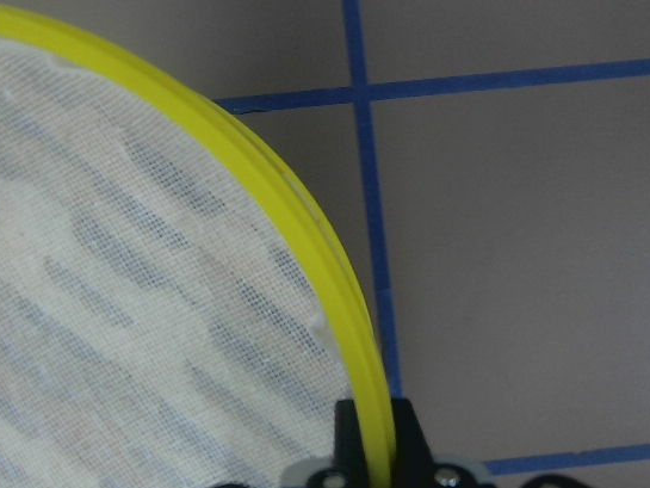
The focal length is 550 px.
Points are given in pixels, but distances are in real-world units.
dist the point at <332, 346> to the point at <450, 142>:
20.4 centimetres.
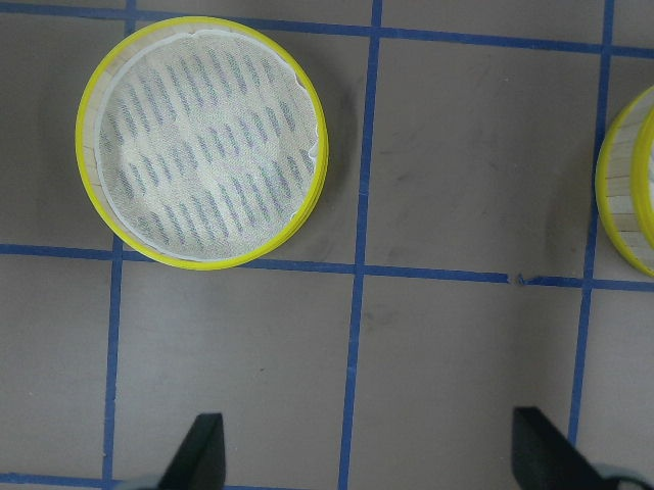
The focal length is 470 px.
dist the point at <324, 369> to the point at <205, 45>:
33.5 centimetres.
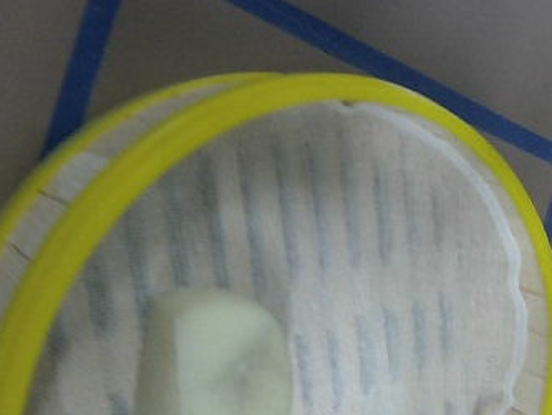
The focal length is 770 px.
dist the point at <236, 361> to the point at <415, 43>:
15.2 centimetres.
